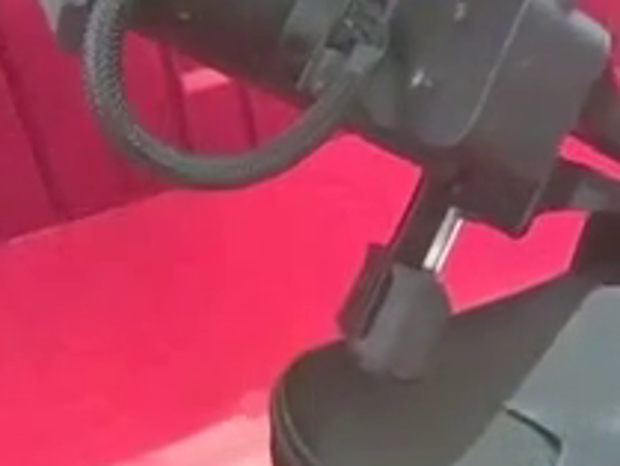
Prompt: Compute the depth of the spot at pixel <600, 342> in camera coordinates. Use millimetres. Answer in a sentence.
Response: The estimated depth of the spot at pixel <600, 342> from the camera is 85 mm.

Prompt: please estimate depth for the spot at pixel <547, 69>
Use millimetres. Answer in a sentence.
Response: The spot at pixel <547, 69> sits 252 mm from the camera.

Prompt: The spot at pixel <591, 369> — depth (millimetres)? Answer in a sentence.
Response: Looking through the camera, the spot at pixel <591, 369> is about 79 mm away.

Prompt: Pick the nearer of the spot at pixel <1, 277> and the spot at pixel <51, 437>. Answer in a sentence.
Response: Between the spot at pixel <1, 277> and the spot at pixel <51, 437>, the one more in the foreground is the spot at pixel <51, 437>.

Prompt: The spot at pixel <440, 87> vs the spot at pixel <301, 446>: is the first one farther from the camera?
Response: No

